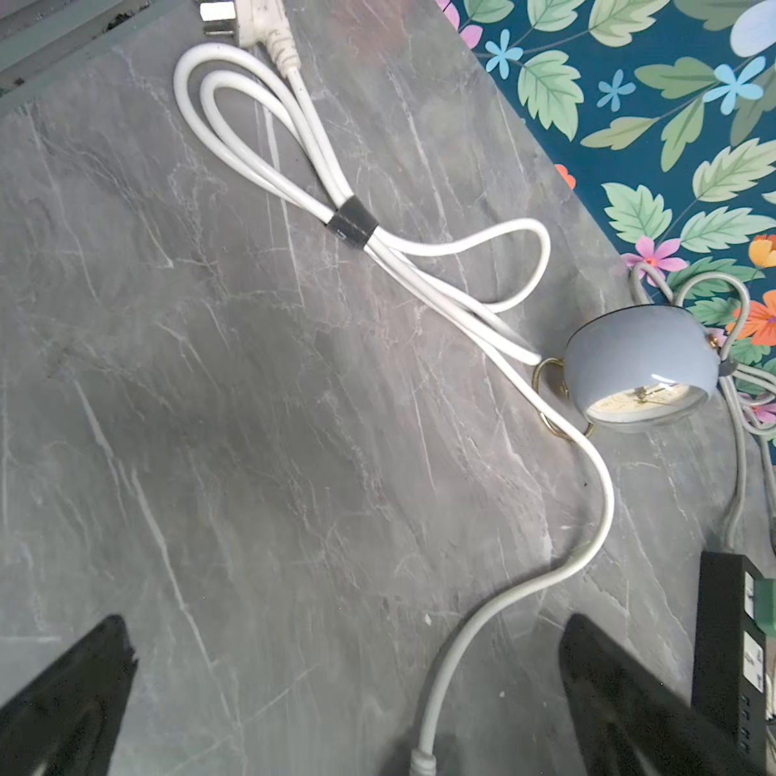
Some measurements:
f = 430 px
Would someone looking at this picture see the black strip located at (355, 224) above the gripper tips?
Yes.
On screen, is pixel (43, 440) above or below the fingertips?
In the image, pixel (43, 440) is above the fingertips.
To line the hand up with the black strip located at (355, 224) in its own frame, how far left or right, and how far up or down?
Right 1 millimeter, up 55 millimeters.
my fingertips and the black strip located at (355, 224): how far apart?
209 millimeters.
